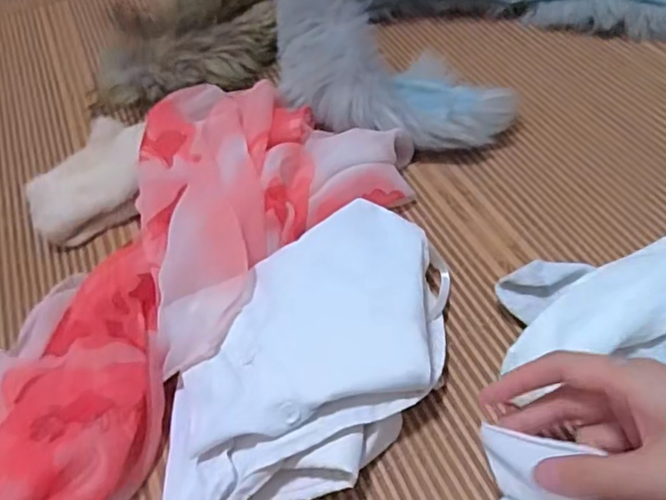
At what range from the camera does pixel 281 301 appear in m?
0.396

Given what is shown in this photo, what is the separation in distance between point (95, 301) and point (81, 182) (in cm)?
17.1

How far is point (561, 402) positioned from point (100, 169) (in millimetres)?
432

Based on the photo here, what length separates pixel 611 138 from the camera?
490mm

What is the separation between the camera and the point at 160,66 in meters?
0.617

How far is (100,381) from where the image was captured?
0.403 meters

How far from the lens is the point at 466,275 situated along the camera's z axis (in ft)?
1.423

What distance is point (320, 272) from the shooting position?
1.313ft

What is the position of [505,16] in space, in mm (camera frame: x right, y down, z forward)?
(185, -250, 621)

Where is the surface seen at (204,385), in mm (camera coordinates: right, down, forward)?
(-76, 83, 394)

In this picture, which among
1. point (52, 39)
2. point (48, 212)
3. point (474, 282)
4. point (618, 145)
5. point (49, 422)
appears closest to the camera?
point (49, 422)

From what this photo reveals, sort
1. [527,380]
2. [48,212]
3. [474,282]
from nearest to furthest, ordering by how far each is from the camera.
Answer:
[527,380]
[474,282]
[48,212]

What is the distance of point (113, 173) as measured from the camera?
0.554 metres

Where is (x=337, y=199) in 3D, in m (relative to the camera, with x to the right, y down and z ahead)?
(0.006, -0.038, 0.466)

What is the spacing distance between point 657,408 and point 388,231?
8.35 inches

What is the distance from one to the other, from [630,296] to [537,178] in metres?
0.147

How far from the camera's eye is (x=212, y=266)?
0.433 m

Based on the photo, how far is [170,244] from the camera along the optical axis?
1.452 ft

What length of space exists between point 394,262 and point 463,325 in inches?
2.66

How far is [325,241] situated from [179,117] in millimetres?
228

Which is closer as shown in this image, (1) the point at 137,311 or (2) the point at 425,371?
(2) the point at 425,371

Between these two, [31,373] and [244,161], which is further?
[244,161]
